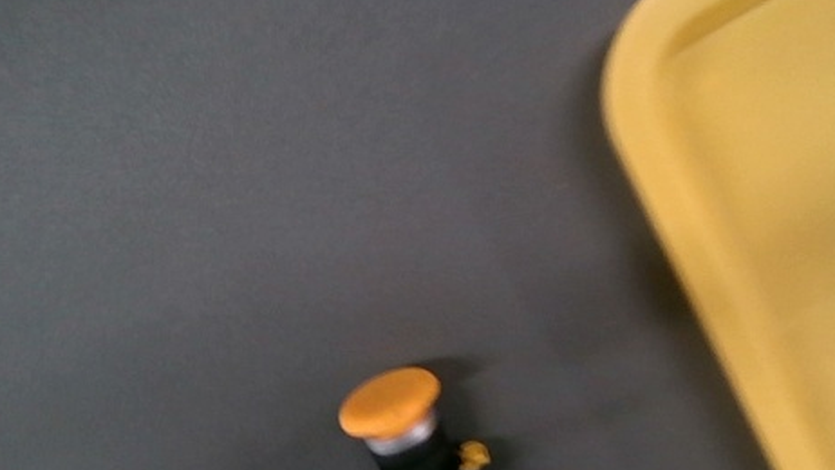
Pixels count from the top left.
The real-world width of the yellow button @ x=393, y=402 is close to 38 millimeters.
